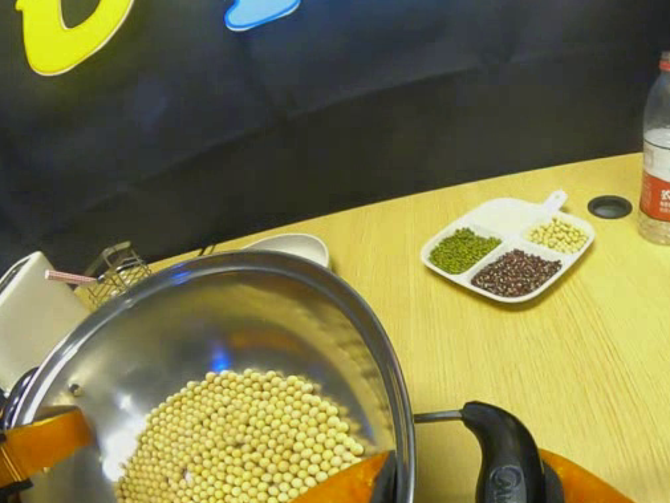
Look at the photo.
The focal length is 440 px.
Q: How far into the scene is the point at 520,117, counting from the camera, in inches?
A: 22.0 in
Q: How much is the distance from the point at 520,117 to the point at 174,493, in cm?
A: 63.7 cm
